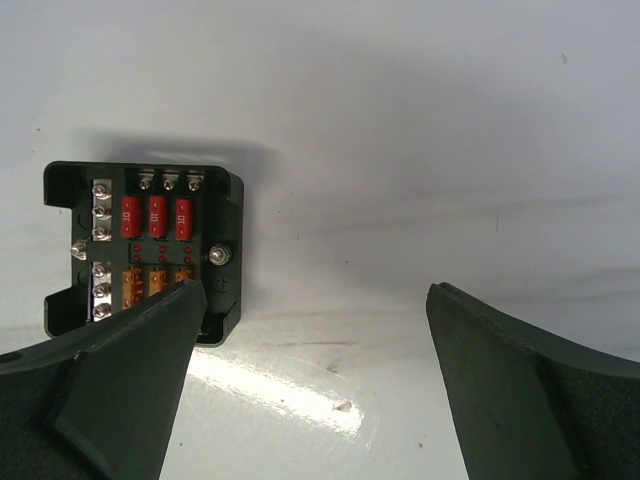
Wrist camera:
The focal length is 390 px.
**Question:** Along the viewing direction, how far away is the spot at pixel (395, 262)? Use centimeters. Number only.
**Answer:** 21.3

**Question:** I want to know how far the spot at pixel (417, 51) is from the camera. Use centimeters. Number only.
**Answer:** 20.6

**Question:** Could you estimate how far the spot at pixel (34, 167) is from the camera? Use centimeters. Number only.
**Answer:** 21.3

**Question:** Based on this photo, what's the distance between the spot at pixel (456, 191) and the spot at pixel (610, 175)? Use centimeters. Number only.
**Answer:** 8.3

**Question:** More than 10 centimetres between the camera and the spot at pixel (610, 175)?
**Answer:** Yes.

**Question:** Using depth, how far is the spot at pixel (80, 151) from the spot at pixel (395, 262)? Use centimeters. Number only.
**Answer:** 18.2

**Question:** Checking: how far is the spot at pixel (34, 167) from the spot at pixel (417, 51)? Use centimeters. Number only.
**Answer:** 21.7

**Question:** distance camera the spot at pixel (456, 191)
Use centimeters. Number only.
**Answer:** 21.0

